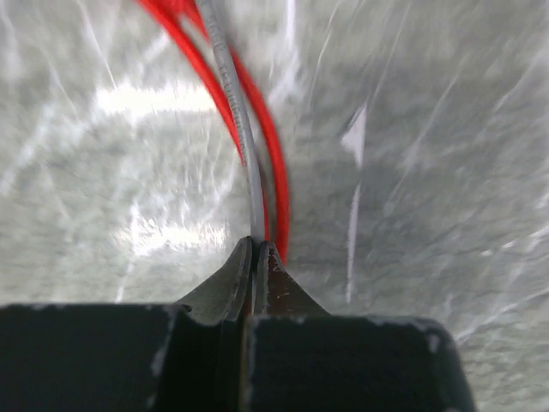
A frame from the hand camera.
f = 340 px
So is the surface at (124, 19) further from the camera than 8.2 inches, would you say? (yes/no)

no

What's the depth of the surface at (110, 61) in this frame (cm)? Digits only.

14.7

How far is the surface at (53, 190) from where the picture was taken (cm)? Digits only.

16.4

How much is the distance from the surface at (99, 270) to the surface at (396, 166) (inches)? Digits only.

6.3

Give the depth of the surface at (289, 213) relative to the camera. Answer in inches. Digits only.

6.5

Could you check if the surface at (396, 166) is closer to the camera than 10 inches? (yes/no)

yes

